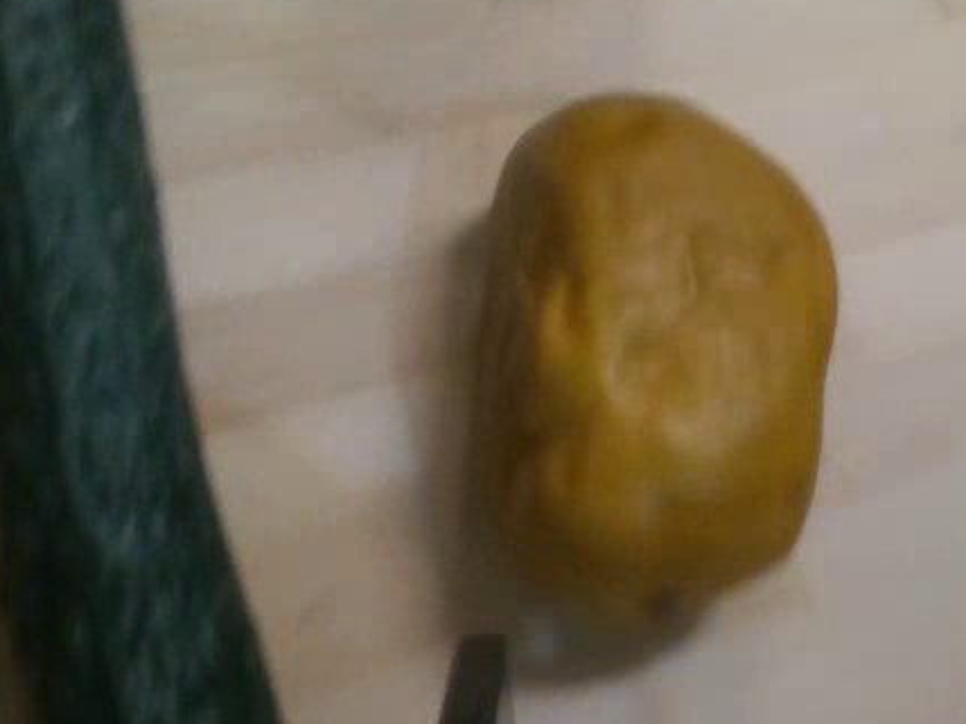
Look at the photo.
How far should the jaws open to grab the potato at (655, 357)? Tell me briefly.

Just about 5.9 centimetres.

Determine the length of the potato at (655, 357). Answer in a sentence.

That's around 9.6 centimetres.

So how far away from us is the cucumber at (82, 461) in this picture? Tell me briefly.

20.7 centimetres or so.

